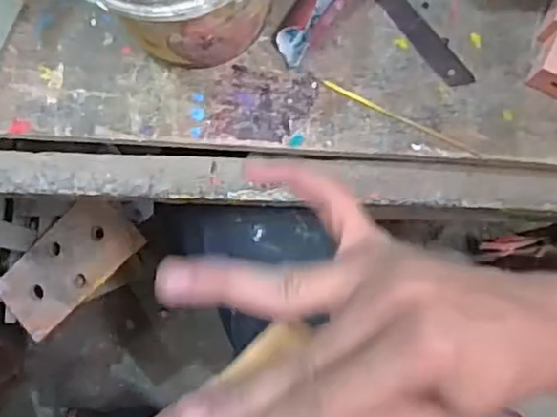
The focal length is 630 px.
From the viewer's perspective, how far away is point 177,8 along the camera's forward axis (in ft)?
1.050

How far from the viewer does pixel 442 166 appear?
0.440 metres

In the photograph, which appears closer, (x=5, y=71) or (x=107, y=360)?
(x=5, y=71)

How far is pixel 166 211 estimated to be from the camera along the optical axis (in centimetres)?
54.6

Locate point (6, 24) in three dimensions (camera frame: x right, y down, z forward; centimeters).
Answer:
(-19.5, -13.2, 44.1)

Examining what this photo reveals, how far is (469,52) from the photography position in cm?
43.2

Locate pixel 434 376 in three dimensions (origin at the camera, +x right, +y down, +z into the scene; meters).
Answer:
(0.054, 0.059, 0.224)

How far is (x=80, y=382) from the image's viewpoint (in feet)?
3.314

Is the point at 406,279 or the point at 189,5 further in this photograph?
the point at 189,5

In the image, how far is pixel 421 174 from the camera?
441 mm

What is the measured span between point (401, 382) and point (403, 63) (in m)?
0.266

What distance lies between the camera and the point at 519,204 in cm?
44.3

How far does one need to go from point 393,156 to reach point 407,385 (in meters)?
0.231

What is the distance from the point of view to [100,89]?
0.437 m

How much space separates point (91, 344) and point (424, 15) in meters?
0.792

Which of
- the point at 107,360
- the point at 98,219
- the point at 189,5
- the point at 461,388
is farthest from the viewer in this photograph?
the point at 107,360

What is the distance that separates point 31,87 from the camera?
439mm

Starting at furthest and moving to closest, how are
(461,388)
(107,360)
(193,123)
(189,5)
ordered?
(107,360)
(193,123)
(189,5)
(461,388)

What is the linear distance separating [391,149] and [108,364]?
72.6cm

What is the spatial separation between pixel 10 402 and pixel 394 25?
0.922 m

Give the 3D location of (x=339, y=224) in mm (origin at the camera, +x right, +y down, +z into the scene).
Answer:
(26, 7, 266)

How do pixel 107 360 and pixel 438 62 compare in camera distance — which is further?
pixel 107 360

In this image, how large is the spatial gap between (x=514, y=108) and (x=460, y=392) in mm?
253
